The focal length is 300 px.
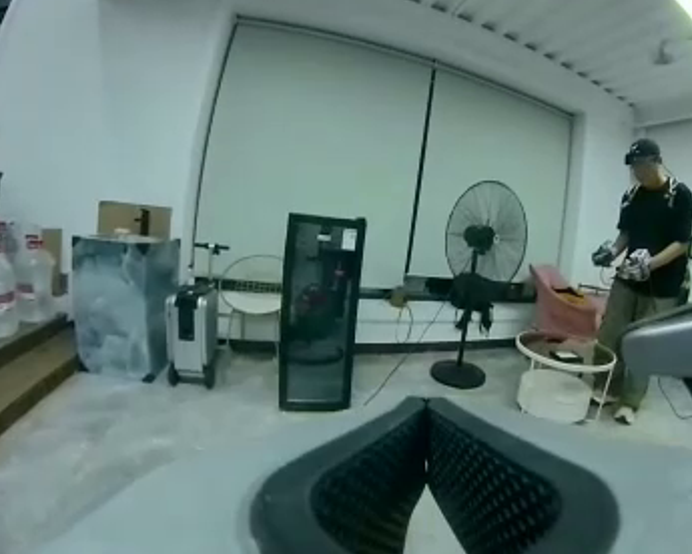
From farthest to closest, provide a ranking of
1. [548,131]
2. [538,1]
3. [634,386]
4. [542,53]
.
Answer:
[548,131] > [542,53] > [538,1] > [634,386]

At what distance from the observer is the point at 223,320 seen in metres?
2.296

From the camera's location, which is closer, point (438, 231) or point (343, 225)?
point (343, 225)

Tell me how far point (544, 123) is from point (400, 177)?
180.0 cm

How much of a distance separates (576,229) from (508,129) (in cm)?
131.7

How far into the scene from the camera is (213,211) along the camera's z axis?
7.782 ft

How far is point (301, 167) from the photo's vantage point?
239.9 cm

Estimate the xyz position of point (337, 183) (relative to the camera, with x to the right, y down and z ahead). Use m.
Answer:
(-0.083, -0.767, 2.458)

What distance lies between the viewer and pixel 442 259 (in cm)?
268.1

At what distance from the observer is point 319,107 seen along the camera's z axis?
231.9 centimetres

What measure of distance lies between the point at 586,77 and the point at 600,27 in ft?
2.921

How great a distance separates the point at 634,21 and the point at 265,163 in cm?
322.1

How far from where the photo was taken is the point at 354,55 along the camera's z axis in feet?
7.385

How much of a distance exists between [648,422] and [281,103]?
139.30 inches

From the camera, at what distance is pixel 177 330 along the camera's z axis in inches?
67.27

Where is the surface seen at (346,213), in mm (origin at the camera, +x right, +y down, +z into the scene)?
(-9, -526, 2514)

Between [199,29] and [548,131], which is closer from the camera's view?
[199,29]

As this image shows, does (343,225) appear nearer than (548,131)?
Yes

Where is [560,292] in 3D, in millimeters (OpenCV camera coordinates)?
(1829, 166, 2181)

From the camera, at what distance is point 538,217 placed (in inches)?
106.20

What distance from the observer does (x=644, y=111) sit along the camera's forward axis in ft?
6.934

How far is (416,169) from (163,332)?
2280 mm

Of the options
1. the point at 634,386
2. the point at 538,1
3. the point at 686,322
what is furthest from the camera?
the point at 538,1
